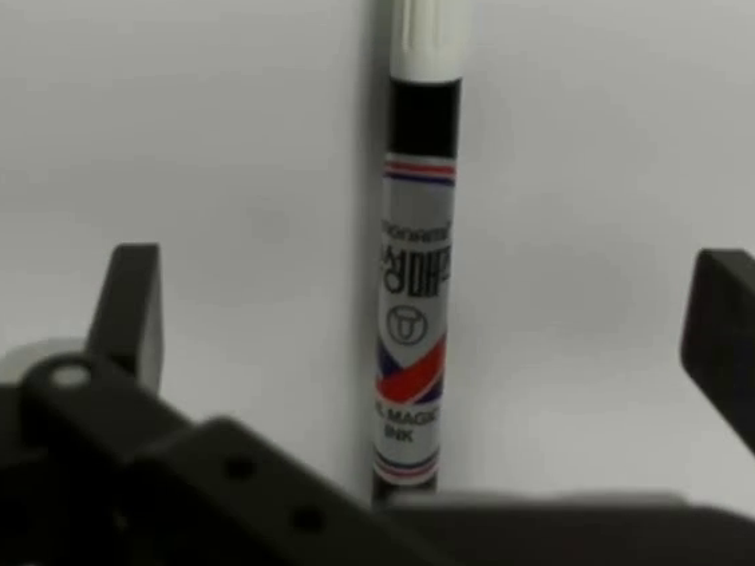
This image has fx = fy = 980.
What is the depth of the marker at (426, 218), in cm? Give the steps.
True span ≈ 1.4 cm
Edge pixels: (383, 216), (451, 220)
Apparent span = sqrt((451 - 383)^2 + (220 - 216)^2) = 68 px
Distance = focal length * true span / apparent span = 980 * 1.4 / 68 = 20.2 cm
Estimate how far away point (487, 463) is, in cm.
24.4
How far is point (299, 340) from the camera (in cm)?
23.6
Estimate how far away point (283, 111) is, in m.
0.217
